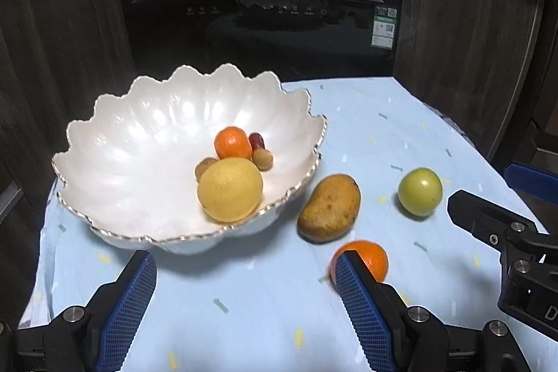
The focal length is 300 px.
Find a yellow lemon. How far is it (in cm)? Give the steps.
Position in the image: (231, 184)
Edge pixels: (201, 203), (261, 175)
Size in the image = √((261 − 201)² + (203 − 175)²) = 66 px
Physical size ≈ 5.7 cm
Depth = focal length × physical size ÷ size in the image = 300 × 5.7 ÷ 66 = 25.9 cm
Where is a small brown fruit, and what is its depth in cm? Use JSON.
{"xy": [264, 153], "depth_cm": 32.0}
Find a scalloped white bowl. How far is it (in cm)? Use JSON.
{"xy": [125, 171], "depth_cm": 33.5}
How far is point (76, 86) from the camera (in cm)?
55.1
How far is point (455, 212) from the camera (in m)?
0.13
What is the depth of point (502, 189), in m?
0.28
